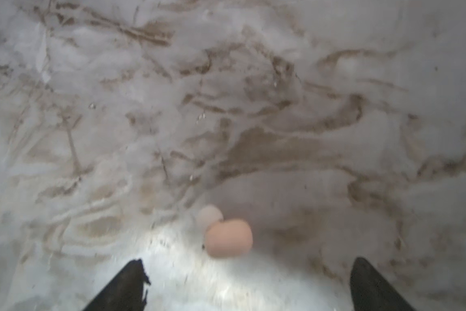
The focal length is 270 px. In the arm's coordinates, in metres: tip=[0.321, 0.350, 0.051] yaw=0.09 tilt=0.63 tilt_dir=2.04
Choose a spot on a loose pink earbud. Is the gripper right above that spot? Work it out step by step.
Loose pink earbud: at (228, 237)
Where the gripper would land: (262, 244)
Offset right in the image ~ -0.013 m
Offset up in the image ~ 0.005 m
Image right, in the arm's axes = (cos(yaw), sin(yaw)) = (cos(0.09), sin(0.09)) = (0.996, 0.090)
Image up, in the arm's axes = (-sin(yaw), cos(yaw)) = (-0.090, 0.996)
Move = offset right * image right + offset up * image up = -0.013 * (0.996, 0.090) + 0.005 * (-0.090, 0.996) = (-0.013, 0.004) m
New position = tip + move = (0.321, 0.350) + (-0.013, 0.004) = (0.308, 0.354) m
Length of the move = sqrt((-0.013)**2 + 0.004**2) = 0.014 m
Lined up (within 0.02 m)? 0.014 < 0.02, so yes
